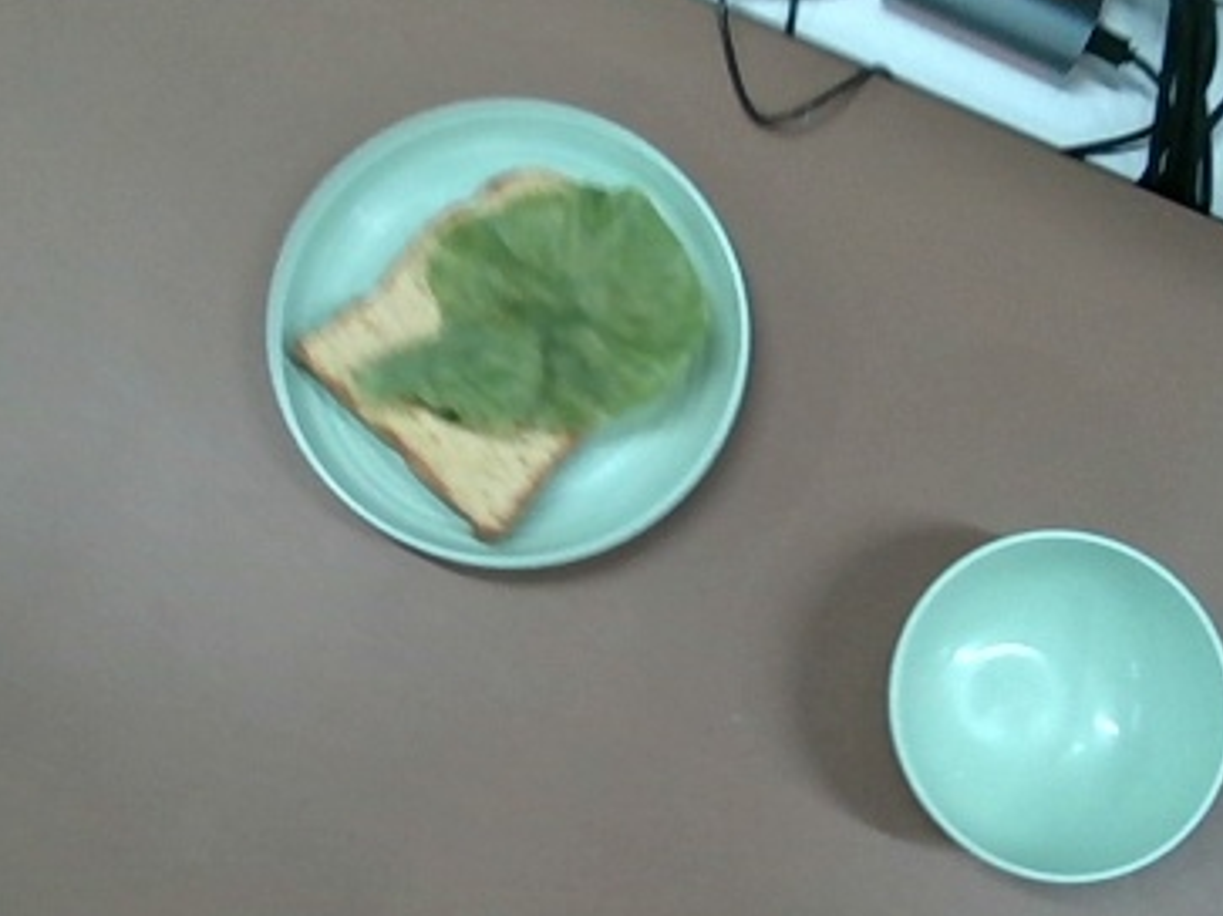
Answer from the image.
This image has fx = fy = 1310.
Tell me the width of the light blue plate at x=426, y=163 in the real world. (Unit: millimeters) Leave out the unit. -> 200
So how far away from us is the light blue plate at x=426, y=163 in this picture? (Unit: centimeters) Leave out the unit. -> 56.5
